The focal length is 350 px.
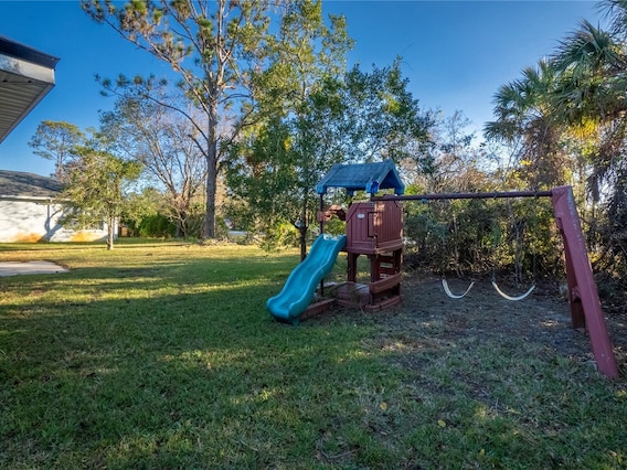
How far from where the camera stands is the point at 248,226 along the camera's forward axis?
23.4 feet

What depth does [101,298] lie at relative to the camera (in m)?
5.96

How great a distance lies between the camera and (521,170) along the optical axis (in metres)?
7.76

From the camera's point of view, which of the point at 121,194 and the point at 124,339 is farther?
the point at 121,194

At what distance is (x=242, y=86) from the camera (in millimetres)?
17966

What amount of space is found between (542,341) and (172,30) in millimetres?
18849

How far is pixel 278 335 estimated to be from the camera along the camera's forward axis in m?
4.22

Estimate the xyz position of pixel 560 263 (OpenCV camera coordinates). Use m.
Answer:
(5.04, 0.58, 7.35)

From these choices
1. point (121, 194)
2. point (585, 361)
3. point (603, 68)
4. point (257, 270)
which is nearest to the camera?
point (585, 361)

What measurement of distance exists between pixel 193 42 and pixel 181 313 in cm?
1647

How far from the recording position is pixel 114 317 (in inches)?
191

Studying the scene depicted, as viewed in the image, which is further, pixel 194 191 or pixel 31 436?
pixel 194 191

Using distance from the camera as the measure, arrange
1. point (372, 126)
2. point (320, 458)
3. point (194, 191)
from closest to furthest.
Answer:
point (320, 458) → point (372, 126) → point (194, 191)

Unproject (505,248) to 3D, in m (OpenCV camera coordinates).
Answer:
(4.18, 0.30, 7.81)

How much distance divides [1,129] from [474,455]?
16.2ft

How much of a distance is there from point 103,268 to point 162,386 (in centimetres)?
786

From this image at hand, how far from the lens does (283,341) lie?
159 inches

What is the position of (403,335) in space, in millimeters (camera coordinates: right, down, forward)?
(1102, 1244, 4340)

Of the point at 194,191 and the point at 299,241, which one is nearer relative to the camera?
the point at 299,241

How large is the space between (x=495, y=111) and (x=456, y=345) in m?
6.55

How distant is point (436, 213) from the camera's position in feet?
27.2

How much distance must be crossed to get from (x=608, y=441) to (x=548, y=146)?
6727 mm

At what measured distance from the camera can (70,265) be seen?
9.84m
